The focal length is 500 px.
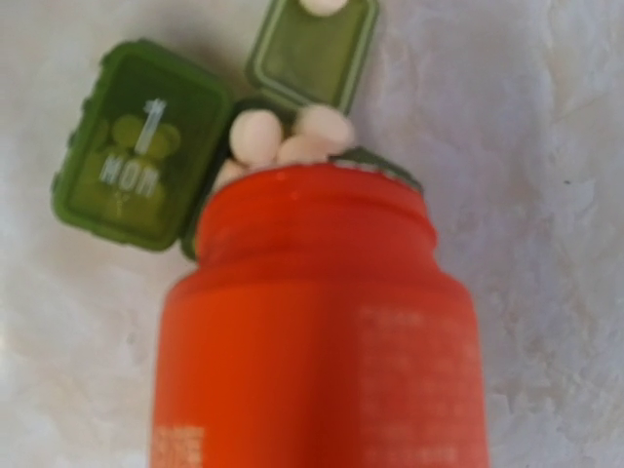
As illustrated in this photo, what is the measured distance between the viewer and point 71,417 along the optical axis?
0.133 meters

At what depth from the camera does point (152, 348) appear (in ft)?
0.453

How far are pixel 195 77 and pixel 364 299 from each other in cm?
6.5

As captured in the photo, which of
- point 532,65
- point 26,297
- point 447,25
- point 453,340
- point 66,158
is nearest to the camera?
point 453,340

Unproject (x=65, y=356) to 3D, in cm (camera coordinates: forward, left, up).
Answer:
(12.7, 6.7, -3.4)

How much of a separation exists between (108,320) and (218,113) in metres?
0.066

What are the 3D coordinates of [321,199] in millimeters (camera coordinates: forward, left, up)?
(69, -2, 5)

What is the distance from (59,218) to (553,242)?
191 millimetres

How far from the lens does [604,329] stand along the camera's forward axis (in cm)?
24.8

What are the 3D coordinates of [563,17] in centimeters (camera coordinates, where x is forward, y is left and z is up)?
(17.0, -9.9, 8.4)

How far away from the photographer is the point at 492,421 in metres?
0.224

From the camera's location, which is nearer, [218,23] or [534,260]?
[218,23]

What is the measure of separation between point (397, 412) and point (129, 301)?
0.097m

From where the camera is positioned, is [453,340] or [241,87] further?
[241,87]

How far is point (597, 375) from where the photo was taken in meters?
0.261

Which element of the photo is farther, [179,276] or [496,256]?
[496,256]

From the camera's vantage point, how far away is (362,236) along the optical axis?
2.63 inches

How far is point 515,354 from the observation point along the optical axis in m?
0.215

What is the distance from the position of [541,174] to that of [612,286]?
100mm

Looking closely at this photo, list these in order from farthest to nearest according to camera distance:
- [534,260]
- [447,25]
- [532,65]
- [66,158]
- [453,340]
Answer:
[534,260], [532,65], [447,25], [66,158], [453,340]

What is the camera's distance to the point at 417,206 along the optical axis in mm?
77

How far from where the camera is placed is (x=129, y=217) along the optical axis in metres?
0.101

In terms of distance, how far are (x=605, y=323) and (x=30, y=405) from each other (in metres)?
0.271
